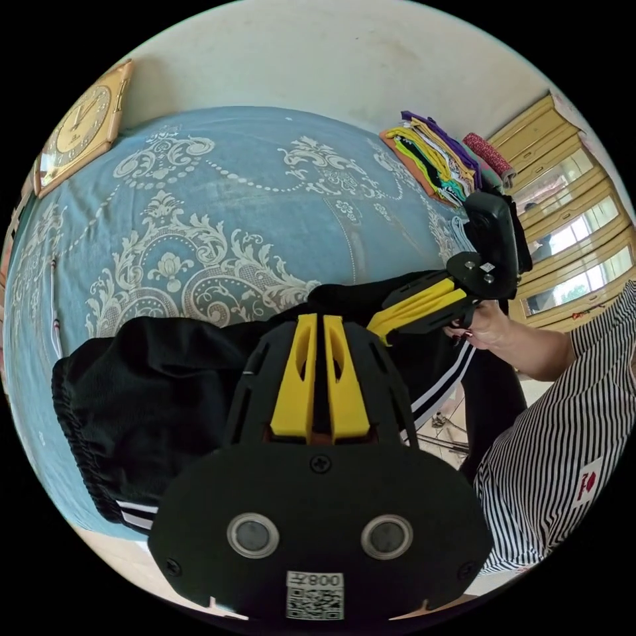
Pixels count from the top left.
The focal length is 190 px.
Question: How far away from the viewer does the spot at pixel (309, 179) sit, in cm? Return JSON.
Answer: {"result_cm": 37.8}

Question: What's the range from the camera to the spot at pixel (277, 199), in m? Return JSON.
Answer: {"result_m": 0.329}

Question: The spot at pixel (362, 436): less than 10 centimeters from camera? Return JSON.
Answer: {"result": true}

